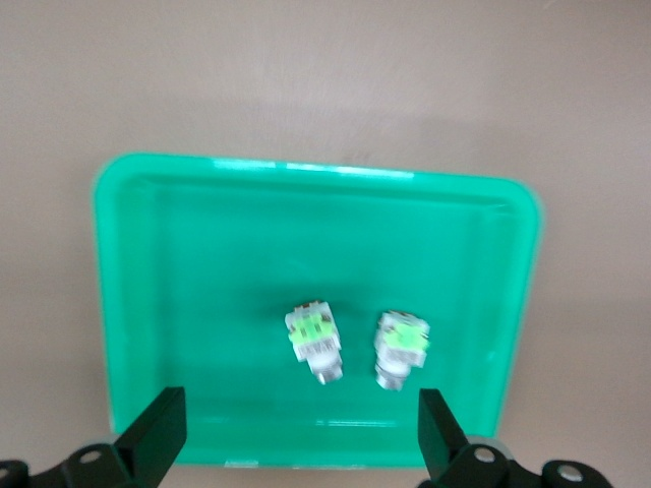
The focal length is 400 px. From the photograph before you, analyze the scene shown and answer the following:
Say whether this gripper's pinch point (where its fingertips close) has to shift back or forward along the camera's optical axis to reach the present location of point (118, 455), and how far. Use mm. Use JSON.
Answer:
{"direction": "back", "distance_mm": 60}

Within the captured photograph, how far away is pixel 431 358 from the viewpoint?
0.365 m

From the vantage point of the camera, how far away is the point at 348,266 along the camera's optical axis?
1.100 ft

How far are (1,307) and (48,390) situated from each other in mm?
86

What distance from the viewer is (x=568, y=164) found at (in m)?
0.325

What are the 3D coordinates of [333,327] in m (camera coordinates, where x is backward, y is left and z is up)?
(-0.334, -0.004, -0.067)

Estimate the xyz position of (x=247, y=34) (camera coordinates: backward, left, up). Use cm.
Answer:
(-28.3, 5.9, 15.5)

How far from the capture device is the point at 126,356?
315mm

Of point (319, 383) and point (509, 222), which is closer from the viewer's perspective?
point (509, 222)

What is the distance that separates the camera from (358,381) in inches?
14.51

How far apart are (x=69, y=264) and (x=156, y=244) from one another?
0.250 feet

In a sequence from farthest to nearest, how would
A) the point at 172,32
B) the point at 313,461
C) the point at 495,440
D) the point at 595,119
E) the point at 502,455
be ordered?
the point at 495,440, the point at 313,461, the point at 595,119, the point at 172,32, the point at 502,455

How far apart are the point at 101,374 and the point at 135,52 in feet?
0.900

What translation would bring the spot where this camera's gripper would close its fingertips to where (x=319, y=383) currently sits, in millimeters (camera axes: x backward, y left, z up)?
(-203, -2, -64)

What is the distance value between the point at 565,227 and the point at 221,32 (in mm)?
319

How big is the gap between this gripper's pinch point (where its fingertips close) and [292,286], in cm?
17.7

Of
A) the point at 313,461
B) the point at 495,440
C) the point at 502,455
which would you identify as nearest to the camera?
the point at 502,455

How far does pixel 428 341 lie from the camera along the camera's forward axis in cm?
36.0

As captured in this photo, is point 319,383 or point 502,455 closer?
point 502,455

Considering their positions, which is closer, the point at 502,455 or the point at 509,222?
the point at 502,455

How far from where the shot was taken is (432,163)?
0.317 metres

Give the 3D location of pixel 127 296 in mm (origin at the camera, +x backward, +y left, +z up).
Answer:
(-311, 159, -38)

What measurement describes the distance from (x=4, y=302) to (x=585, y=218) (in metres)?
0.501

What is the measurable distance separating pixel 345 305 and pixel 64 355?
0.253m

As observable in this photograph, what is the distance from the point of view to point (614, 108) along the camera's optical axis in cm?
31.4

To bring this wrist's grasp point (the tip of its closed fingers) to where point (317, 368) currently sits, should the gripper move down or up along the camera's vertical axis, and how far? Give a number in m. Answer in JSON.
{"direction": "down", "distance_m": 0.041}

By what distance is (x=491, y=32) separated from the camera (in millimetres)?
292
